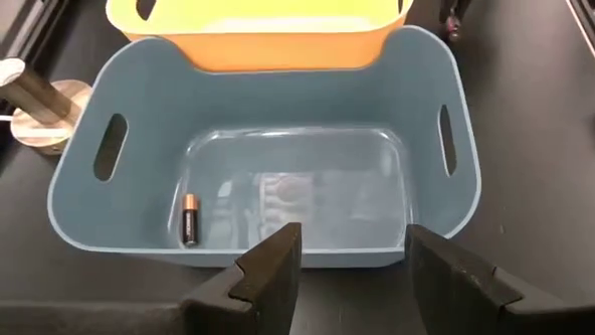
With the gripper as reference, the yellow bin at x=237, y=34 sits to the left.
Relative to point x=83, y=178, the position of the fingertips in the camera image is lower.
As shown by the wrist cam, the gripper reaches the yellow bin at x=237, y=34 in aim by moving up.
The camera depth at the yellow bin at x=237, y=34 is 274 millimeters.
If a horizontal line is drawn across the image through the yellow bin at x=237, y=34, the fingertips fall below it.
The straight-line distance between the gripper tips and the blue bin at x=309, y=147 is 259 millimeters.
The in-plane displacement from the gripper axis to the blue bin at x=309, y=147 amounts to 28 millimeters left and 29 millimeters down.
